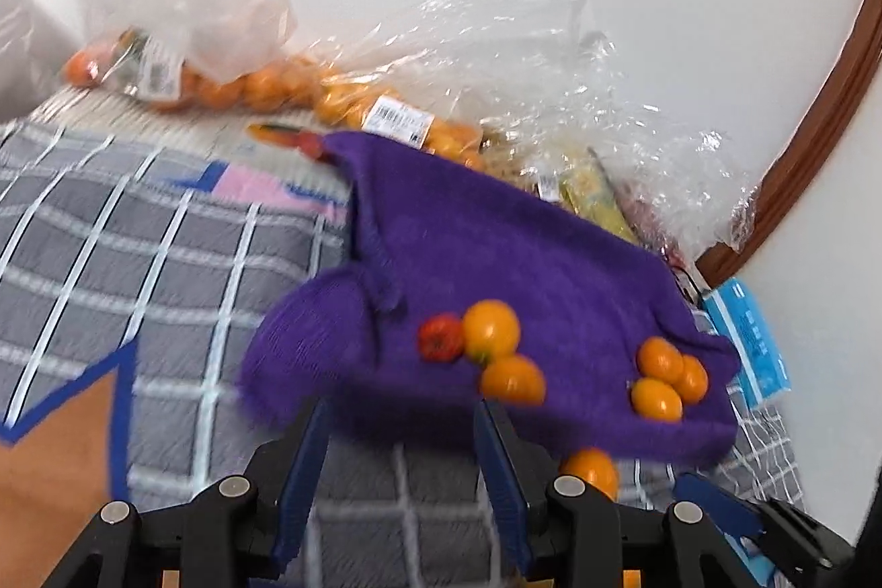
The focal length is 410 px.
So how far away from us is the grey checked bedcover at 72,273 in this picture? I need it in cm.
15.5 cm

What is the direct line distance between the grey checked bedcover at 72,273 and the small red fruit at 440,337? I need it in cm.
18.8 cm

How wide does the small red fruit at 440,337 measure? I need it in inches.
0.9 in

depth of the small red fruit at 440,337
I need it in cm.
20.0 cm

